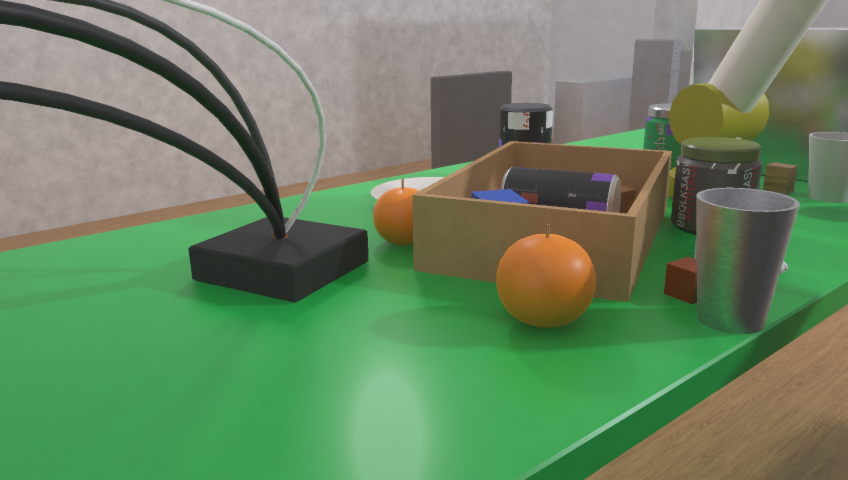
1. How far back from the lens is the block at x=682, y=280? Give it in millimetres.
It's about 572 mm away.
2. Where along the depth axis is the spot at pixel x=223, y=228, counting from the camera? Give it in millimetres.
796 mm or so.
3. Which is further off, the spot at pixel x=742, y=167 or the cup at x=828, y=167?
Probably the cup at x=828, y=167.
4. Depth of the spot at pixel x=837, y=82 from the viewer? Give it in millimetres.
Roughly 887 mm.
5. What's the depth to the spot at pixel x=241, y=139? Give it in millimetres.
Depth: 514 mm.
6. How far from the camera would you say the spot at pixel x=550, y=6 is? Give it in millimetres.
About 4626 mm.
